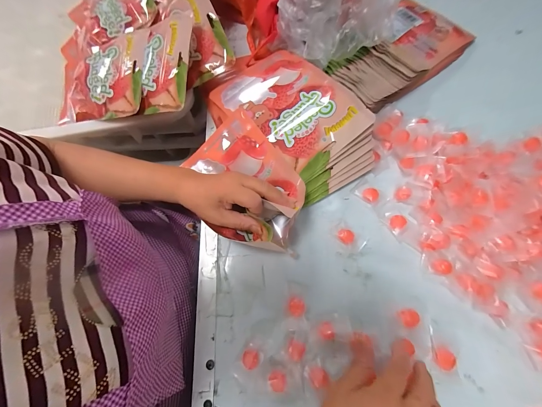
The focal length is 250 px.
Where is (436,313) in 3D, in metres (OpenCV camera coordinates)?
(0.210, 0.140, 0.312)

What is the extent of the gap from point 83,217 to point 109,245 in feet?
0.104

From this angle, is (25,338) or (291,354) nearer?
(25,338)

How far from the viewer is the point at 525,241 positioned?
1.007ft

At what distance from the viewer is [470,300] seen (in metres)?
0.305

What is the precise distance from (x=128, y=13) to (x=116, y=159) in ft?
0.928

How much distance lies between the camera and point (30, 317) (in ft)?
0.555

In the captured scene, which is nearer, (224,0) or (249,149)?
(249,149)

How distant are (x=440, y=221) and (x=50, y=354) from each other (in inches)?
16.52

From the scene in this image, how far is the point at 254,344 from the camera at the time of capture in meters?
0.291

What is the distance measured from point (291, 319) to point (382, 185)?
0.232 m

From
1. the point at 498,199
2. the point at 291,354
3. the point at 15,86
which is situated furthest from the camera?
the point at 15,86

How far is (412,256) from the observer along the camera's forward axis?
1.107 ft

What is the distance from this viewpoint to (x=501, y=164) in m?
0.352

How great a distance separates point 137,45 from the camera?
1.284 feet

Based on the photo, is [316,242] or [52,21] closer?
[316,242]

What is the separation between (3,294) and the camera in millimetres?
162

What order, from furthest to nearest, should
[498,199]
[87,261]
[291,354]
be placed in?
1. [498,199]
2. [291,354]
3. [87,261]

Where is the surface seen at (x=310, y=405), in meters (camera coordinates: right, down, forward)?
(0.045, 0.227, 0.275)

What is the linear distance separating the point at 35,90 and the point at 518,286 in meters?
0.846

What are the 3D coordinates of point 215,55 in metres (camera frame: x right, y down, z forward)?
(-0.088, -0.234, 0.387)

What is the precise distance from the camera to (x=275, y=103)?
37.4 cm

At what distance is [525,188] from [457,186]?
0.074 meters
